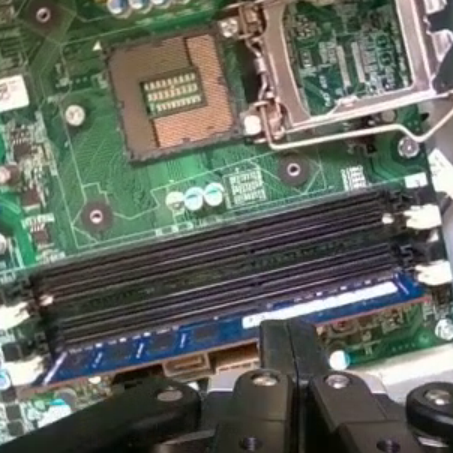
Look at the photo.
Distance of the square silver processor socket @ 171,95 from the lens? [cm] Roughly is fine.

22 centimeters

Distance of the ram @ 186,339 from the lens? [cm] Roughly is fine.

21 centimeters

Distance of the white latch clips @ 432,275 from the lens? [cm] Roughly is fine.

21 centimeters

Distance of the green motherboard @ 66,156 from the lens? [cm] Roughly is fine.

22 centimeters

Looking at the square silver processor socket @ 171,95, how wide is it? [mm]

40 millimeters

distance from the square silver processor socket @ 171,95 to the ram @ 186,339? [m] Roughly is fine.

0.09 meters

